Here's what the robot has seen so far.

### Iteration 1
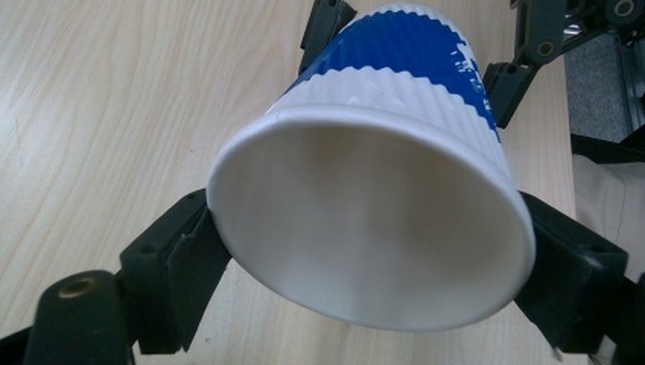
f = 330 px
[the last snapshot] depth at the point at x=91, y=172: 23.4 centimeters

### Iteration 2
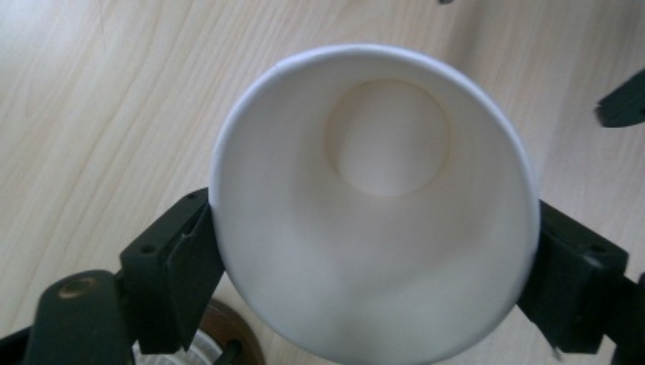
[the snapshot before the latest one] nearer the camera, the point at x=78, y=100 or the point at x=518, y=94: the point at x=518, y=94
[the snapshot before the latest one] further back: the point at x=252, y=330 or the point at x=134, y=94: the point at x=134, y=94
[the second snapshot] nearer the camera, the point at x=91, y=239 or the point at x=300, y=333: the point at x=300, y=333
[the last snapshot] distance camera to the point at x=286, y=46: 21.3 centimeters
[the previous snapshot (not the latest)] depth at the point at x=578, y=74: 111.5 centimeters
